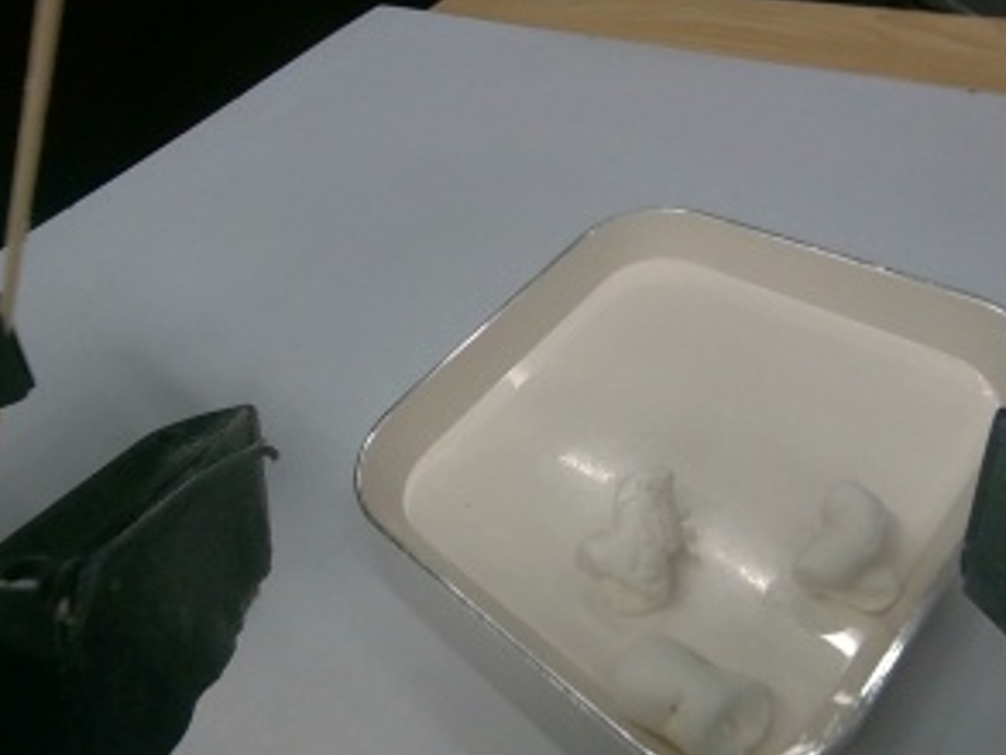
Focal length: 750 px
Before the grasp: does the marshmallow at (688, 698) fit within a 0.72 centimeters grip aperture? Answer in JSON.
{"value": false}
Give an estimate of the overall length of the marshmallow at (688, 698). Give it in centimeters. Answer in JSON.
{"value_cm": 3.3}
